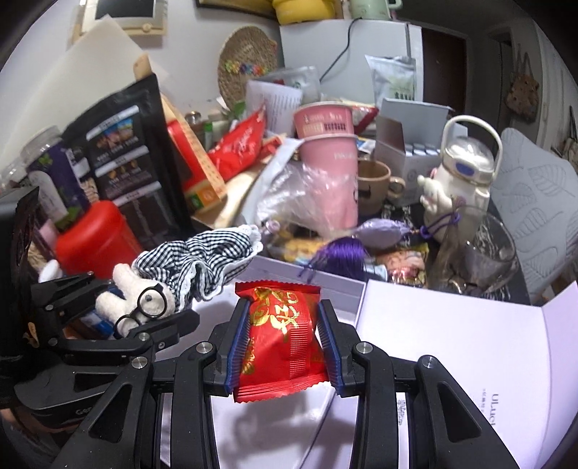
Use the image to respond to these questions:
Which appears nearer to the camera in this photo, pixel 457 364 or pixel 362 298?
pixel 457 364

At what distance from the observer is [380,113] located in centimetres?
29.9

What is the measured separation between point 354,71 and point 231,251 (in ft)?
2.513

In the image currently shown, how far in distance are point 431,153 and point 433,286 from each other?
0.904 feet

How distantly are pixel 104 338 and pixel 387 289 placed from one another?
33.3 centimetres

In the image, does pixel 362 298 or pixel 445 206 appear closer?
pixel 362 298

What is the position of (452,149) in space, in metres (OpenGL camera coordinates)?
(0.220, 0.127, -0.208)

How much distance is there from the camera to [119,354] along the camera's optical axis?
0.084 meters

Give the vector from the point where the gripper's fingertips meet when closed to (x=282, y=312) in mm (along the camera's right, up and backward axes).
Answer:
(-2, 5, 28)

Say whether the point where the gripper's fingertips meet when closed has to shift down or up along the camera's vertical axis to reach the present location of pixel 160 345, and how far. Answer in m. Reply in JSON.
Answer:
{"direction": "down", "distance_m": 0.024}

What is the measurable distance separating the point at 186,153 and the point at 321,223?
0.175 metres

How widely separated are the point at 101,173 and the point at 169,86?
0.334 m

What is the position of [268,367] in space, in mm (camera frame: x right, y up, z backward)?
(-7, -54, -88)

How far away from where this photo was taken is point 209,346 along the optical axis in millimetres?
79

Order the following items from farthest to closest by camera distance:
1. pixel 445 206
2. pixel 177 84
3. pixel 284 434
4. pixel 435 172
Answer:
pixel 177 84
pixel 435 172
pixel 445 206
pixel 284 434

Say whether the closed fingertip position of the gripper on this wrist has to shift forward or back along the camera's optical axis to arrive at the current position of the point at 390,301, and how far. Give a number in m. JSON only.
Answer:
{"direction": "forward", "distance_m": 0.042}

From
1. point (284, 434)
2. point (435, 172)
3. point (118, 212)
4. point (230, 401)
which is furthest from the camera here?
point (435, 172)

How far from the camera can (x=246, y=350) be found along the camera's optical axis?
92 millimetres

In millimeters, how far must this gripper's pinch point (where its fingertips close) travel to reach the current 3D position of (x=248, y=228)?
91

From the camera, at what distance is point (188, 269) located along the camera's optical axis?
14.7 cm

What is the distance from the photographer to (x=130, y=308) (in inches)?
4.44

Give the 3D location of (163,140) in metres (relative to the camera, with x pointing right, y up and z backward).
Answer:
(-0.140, 0.123, -0.209)

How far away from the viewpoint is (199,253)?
16.9cm

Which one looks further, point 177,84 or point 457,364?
point 177,84

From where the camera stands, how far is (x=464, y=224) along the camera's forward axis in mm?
224

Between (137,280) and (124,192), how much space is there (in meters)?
0.172

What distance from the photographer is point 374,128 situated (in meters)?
0.469
